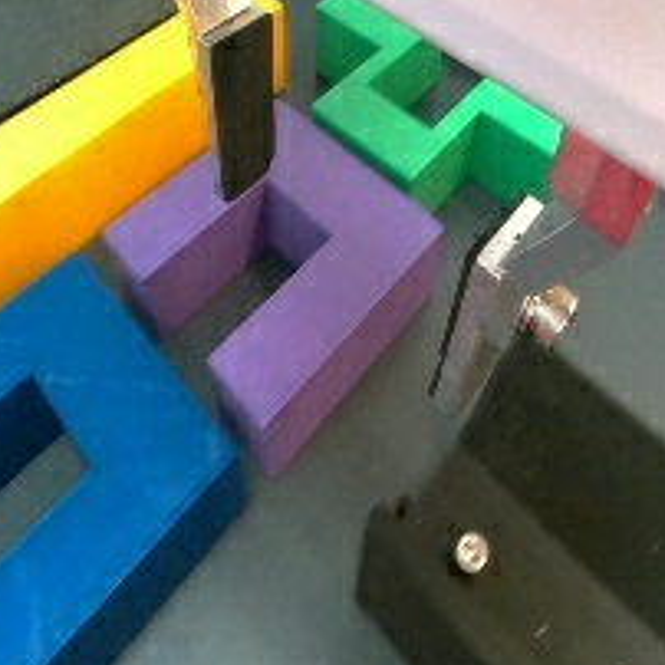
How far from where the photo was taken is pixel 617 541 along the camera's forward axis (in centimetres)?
16.7

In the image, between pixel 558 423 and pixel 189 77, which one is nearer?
pixel 558 423

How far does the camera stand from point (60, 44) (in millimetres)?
298

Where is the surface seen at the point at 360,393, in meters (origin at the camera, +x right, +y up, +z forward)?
(0.011, -0.019, 0.211)

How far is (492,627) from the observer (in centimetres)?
12.1

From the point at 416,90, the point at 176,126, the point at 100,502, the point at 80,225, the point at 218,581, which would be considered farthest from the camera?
the point at 416,90

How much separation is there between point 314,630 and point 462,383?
8.3cm

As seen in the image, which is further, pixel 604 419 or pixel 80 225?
pixel 80 225

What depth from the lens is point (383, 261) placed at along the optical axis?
0.669 feet

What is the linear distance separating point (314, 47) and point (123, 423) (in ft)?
0.781

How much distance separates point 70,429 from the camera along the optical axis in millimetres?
163

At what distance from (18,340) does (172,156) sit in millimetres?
116

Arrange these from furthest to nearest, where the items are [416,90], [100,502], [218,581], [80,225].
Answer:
[416,90], [80,225], [218,581], [100,502]

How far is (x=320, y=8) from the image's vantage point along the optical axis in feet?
0.975

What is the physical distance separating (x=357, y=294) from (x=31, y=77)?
0.225m

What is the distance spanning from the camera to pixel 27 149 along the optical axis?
0.221 metres

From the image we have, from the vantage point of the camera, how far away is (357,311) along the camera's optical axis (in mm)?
192

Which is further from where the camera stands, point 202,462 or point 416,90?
point 416,90

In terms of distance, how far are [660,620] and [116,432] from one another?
0.178 meters

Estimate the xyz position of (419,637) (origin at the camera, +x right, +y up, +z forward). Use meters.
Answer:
(0.025, -0.064, 0.143)

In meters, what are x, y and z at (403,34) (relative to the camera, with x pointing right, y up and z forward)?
(0.038, 0.120, 0.285)

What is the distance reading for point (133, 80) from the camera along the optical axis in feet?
0.808

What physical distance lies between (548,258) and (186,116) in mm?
212
